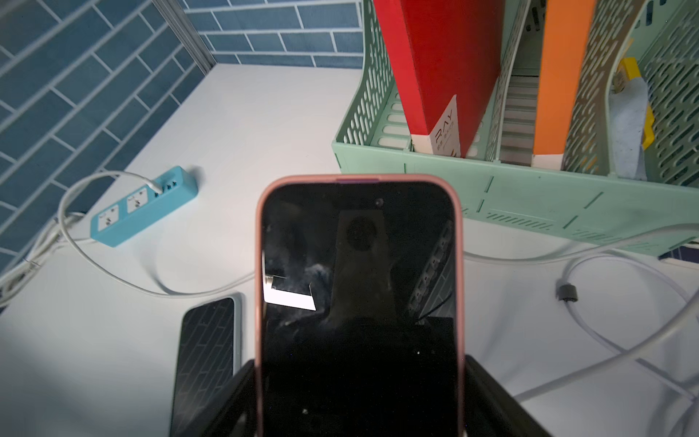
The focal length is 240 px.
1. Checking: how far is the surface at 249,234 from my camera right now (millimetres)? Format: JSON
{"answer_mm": 348}
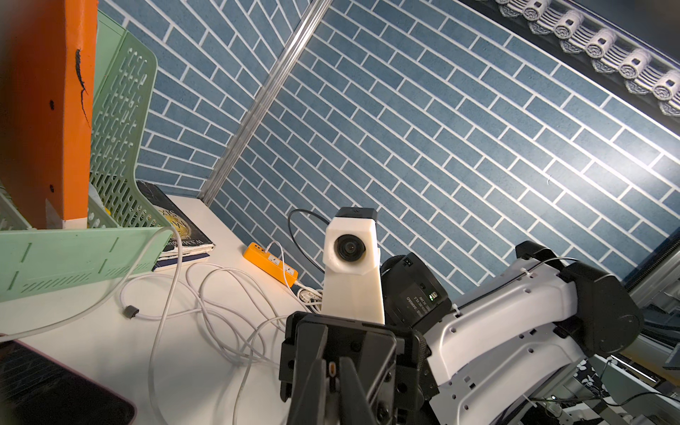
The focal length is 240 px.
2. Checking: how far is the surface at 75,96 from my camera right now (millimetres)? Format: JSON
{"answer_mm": 209}
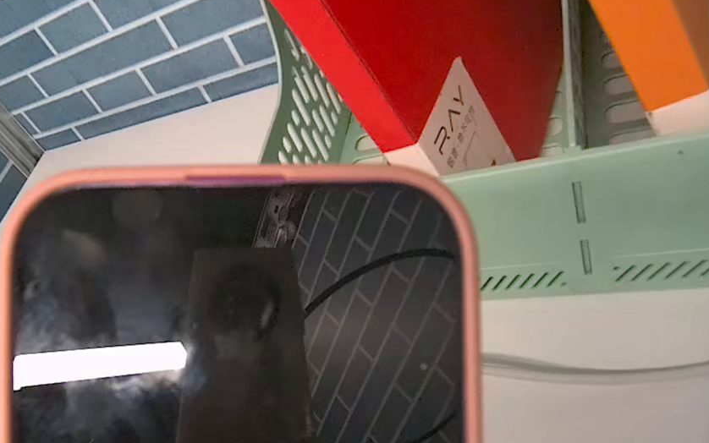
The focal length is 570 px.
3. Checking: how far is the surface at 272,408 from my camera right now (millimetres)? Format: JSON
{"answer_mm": 75}
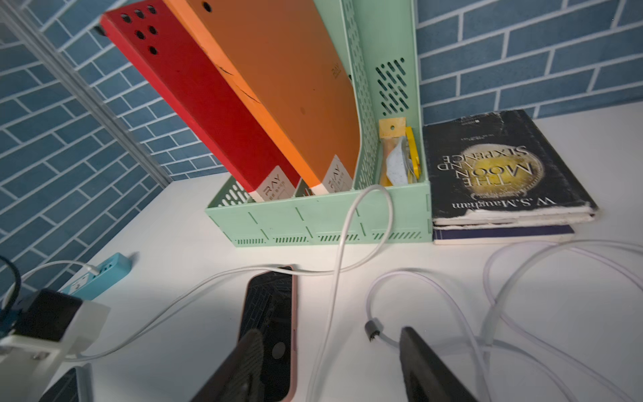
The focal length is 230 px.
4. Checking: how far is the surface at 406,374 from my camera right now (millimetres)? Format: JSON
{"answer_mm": 86}
